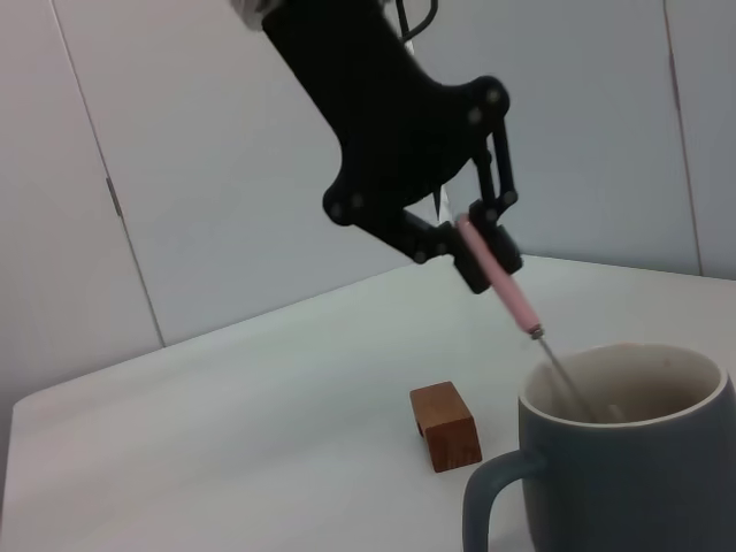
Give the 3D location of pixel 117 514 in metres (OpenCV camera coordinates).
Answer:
(-0.173, 0.159, 0.471)

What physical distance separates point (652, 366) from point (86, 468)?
46.8 cm

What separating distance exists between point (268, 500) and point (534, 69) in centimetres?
55.3

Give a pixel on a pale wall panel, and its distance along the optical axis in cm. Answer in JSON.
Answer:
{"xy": [231, 173], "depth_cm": 90.1}

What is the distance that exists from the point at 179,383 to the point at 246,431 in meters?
0.19

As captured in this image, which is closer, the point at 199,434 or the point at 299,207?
the point at 199,434

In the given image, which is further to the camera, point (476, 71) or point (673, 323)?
point (476, 71)

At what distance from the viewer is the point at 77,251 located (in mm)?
849

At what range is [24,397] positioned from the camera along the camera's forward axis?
0.85m

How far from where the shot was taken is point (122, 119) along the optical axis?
2.776 feet

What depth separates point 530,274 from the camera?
2.661 feet

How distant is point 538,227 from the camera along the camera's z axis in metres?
0.86

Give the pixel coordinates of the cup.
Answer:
(631, 461)

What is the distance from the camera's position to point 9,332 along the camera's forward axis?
0.83m

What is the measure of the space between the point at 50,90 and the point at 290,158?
0.29 meters

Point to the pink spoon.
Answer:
(506,282)

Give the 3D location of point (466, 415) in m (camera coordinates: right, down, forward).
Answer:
(0.055, 0.084, 0.424)

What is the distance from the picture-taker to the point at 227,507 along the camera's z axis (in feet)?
1.46

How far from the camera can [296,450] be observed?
0.50 m
